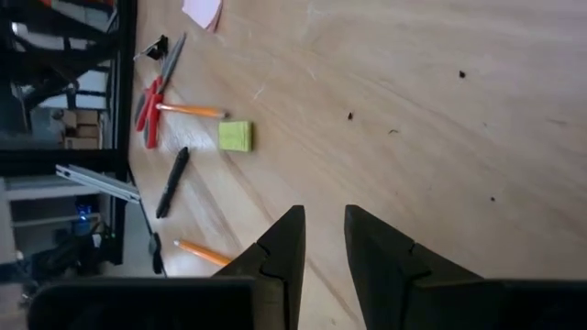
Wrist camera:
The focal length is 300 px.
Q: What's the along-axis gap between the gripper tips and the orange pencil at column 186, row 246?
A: 6.2 inches
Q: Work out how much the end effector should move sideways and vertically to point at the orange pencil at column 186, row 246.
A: left 4.8 inches / down 4.9 inches
